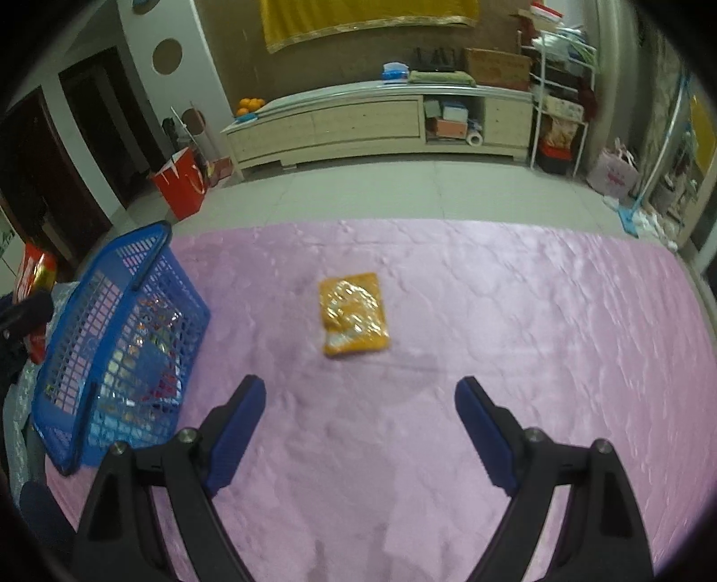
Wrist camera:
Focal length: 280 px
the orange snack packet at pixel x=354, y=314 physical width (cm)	6.0
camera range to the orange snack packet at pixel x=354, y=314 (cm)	26.0
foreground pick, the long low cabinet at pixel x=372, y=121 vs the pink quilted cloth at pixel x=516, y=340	pink quilted cloth
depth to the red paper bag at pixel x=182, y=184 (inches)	47.8
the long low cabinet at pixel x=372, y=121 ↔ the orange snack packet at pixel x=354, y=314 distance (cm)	126.1
